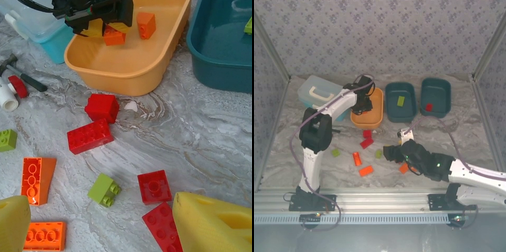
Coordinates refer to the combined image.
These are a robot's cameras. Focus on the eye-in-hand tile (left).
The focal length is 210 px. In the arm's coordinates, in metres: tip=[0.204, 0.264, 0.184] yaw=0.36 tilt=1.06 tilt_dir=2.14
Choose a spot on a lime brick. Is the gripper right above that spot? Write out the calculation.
Lime brick: at (104, 189)
Where the gripper would land: (150, 234)
Gap right in the picture ~ -0.043 m
Gap up in the picture ~ 0.046 m
Picture right, in the arm's axes = (cos(yaw), sin(yaw)) = (cos(0.36), sin(0.36)) = (0.936, 0.352)
Picture up, in the arm's axes = (-sin(yaw), cos(yaw)) = (-0.352, 0.936)
Move = gap right * picture right + gap up * picture up = -0.043 * (0.936, 0.352) + 0.046 * (-0.352, 0.936) = (-0.056, 0.028) m
Goal = tip + move = (0.204, 0.264) + (-0.056, 0.028) = (0.148, 0.292) m
Distance to move = sqrt((-0.056)**2 + 0.028**2) = 0.063 m
Lined up (within 0.02 m)? 0.063 >= 0.02, so no
